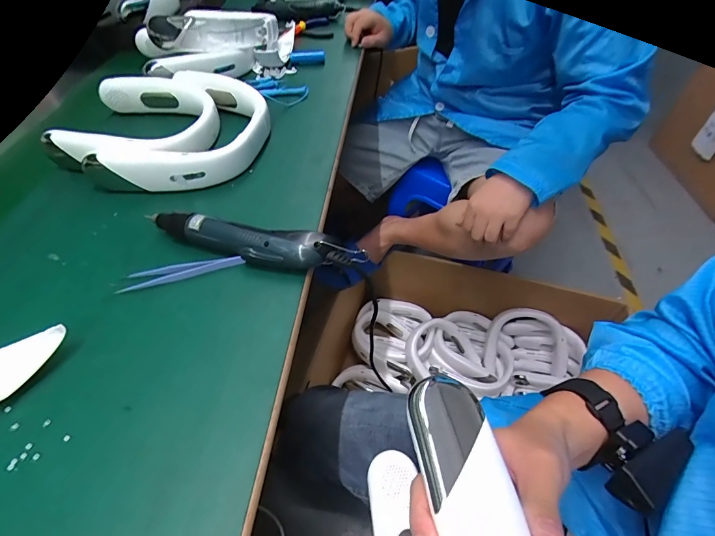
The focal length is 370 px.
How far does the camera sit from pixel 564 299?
43.11 inches

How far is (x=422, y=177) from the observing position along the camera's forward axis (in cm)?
104.4

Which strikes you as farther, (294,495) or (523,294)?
(523,294)

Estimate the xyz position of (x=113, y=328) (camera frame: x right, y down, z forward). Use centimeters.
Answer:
(-23.9, 5.9, 36.7)

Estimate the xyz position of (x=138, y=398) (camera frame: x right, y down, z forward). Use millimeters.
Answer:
(-186, 111, 318)

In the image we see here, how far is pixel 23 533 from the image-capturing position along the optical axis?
0.258m

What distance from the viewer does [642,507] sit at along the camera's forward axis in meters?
0.264

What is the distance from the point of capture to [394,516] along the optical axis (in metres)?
0.345

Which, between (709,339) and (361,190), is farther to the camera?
(361,190)

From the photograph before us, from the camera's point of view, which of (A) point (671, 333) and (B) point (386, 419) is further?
(B) point (386, 419)

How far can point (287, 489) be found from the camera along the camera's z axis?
2.971ft

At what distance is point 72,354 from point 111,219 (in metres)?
0.185

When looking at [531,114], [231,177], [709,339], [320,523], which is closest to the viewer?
[709,339]

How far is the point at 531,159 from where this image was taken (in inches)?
22.60

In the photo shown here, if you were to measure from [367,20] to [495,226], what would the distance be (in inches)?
20.29

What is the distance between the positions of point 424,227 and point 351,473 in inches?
20.90

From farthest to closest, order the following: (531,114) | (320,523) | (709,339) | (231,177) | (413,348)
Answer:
(413,348) → (320,523) → (531,114) → (231,177) → (709,339)

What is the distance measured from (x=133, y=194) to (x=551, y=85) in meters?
0.767

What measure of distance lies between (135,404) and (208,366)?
0.063m

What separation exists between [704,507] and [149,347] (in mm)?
455

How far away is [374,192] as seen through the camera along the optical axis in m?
1.090

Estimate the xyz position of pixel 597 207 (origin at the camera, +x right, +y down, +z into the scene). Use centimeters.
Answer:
(98.2, -24.9, 153.4)

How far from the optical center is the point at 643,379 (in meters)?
0.327
